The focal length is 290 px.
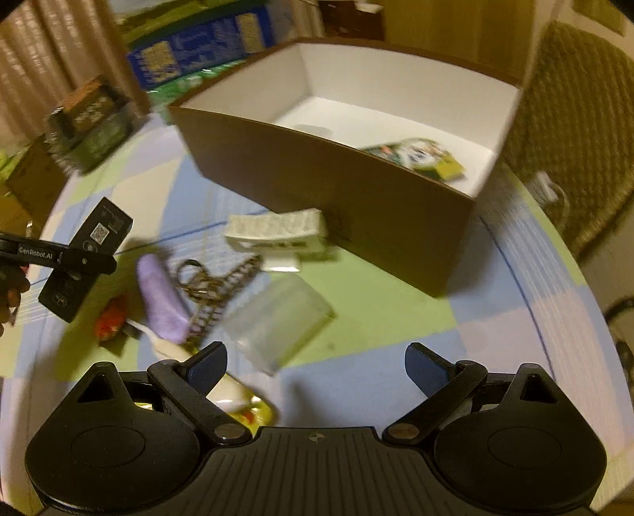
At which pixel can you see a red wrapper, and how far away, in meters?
[113, 318], 0.248 meters

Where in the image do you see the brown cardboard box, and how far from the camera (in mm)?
(337, 187), 208 mm

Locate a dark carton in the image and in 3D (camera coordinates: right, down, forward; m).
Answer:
(91, 123), at (-0.458, -0.308, 0.413)

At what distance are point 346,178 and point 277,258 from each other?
0.113 metres

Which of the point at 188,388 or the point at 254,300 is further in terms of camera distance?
the point at 254,300

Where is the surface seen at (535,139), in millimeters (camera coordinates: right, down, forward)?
(605, -374, 586)

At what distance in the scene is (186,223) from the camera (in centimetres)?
33.5

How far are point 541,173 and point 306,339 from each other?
67.0cm

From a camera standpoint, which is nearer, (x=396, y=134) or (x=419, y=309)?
(x=419, y=309)

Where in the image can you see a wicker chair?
(575, 131)

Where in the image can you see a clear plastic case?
[277,322]

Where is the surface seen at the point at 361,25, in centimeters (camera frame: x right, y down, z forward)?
(7.8, -42.8, 37.2)

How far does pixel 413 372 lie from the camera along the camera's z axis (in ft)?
0.400

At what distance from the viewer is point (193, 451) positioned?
4.8 centimetres

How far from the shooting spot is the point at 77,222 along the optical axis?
395 millimetres

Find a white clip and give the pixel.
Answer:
(277, 234)

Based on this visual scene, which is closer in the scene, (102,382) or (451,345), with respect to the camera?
(102,382)

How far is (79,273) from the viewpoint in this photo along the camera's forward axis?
0.708 ft

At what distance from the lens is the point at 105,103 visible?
1.382 ft

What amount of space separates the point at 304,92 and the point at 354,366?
0.445 meters

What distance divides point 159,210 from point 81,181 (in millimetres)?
335

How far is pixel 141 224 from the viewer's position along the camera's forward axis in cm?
35.1

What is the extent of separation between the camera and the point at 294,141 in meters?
0.197
